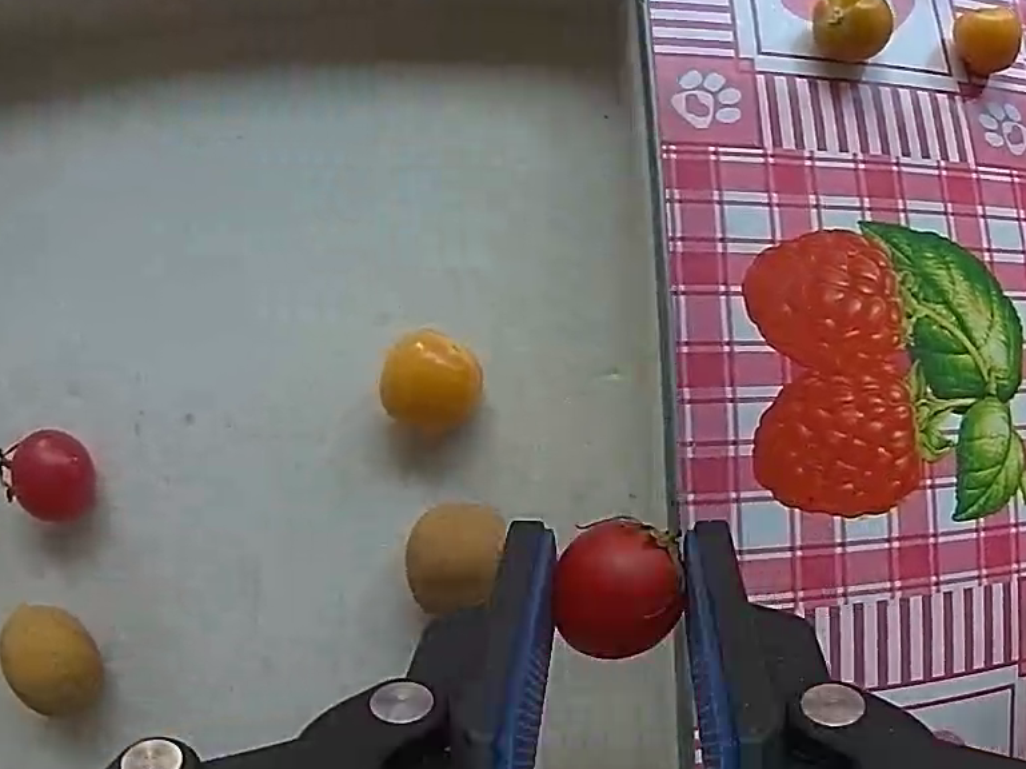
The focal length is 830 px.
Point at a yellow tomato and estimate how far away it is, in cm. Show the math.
Position in the image: (431, 378)
Endpoints: (383, 360), (477, 408)
Span in pixels = √((477 − 383)² + (408 − 360)²) = 106 px
Real span ≈ 2.3 cm
Depth = focal length × real span ÷ span in pixels = 830 × 2.3 ÷ 106 = 18.0 cm
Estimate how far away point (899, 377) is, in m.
0.21
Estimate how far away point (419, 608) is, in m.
0.18
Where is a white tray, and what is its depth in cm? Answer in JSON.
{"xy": [240, 168], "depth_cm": 19.6}
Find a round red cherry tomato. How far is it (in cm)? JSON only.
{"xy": [615, 588], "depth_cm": 11.1}
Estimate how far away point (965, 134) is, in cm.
23.2
